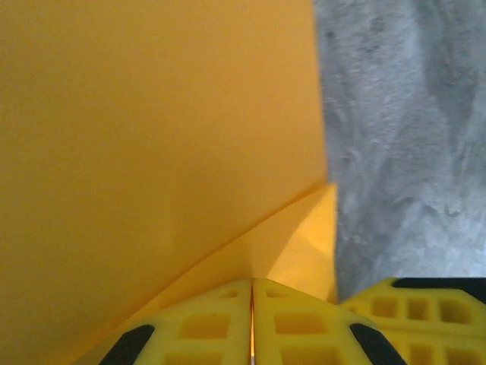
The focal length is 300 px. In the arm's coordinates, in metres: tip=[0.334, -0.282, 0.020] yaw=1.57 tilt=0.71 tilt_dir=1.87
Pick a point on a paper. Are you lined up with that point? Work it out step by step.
Paper: at (153, 137)
Going straight down, the gripper lands at: (244, 290)
Offset right in the picture ≈ -0.026 m
Offset up in the picture ≈ 0.051 m
Picture right, in the arm's axes = (cos(yaw), sin(yaw)) = (cos(1.57), sin(1.57)) = (0.001, 1.000)
Picture up, in the arm's axes = (-sin(yaw), cos(yaw)) = (-1.000, 0.001)
Move = offset right × picture right + offset up × picture up = -0.026 × (0.001, 1.000) + 0.051 × (-1.000, 0.001) = (-0.051, -0.026) m
Target = tip + move = (0.334, -0.282) + (-0.051, -0.026) = (0.283, -0.308) m
Length of the move = √((-0.051)² + (-0.026)²) = 0.057 m
Lined up (within 0.02 m)? 0.057 ≥ 0.02, so no
